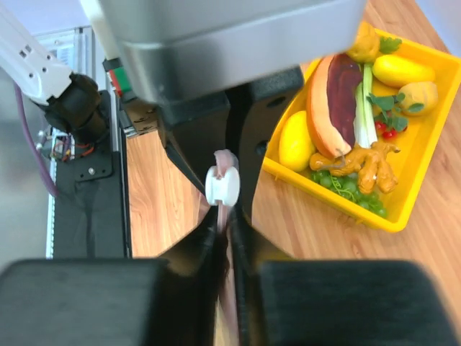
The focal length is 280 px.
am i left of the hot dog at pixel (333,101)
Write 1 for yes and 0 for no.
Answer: 1
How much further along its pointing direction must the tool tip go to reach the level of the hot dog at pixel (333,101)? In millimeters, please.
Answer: Close to 308 mm.
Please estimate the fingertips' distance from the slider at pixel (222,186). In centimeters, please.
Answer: About 4.0 cm straight-line.
